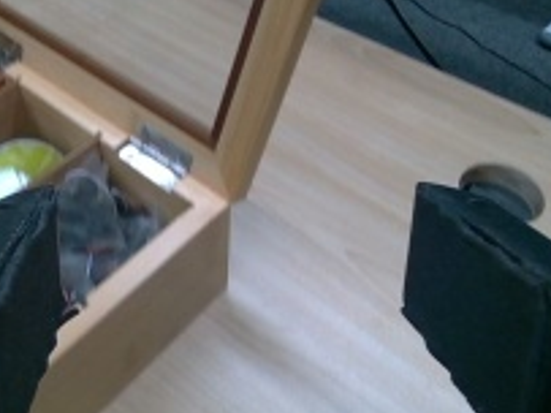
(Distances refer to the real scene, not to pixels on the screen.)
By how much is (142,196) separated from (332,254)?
0.119m

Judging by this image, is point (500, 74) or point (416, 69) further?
point (500, 74)

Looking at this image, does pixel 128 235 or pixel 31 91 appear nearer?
pixel 128 235

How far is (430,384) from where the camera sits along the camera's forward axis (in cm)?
30.8

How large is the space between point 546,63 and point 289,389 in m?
1.493

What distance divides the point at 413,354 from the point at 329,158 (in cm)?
13.7

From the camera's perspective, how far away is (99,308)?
0.761ft

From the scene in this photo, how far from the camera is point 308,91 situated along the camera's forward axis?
1.438 feet

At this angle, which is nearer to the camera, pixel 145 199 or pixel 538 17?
pixel 145 199

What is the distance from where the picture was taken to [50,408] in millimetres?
236

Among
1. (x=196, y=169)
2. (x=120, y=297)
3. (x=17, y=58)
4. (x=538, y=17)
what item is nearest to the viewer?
(x=120, y=297)

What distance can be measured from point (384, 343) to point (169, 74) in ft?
0.611

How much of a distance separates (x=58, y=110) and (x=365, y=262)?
0.191 meters

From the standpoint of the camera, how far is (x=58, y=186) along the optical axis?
268 millimetres

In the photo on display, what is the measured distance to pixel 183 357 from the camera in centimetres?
30.2

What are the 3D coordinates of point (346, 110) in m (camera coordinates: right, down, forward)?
(0.048, -0.069, 0.429)

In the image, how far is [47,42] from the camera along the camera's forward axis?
31.5 cm

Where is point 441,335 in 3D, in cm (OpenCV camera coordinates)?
(2.4, 1.9, 9.5)

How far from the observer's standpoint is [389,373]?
308 mm

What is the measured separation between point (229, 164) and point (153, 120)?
48 millimetres

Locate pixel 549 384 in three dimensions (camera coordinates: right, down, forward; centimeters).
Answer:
(3.1, 2.1, 7.5)

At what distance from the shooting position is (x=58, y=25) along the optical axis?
0.353 m

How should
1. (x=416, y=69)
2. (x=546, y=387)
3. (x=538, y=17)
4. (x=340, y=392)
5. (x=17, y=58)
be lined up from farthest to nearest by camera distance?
1. (x=538, y=17)
2. (x=416, y=69)
3. (x=17, y=58)
4. (x=340, y=392)
5. (x=546, y=387)
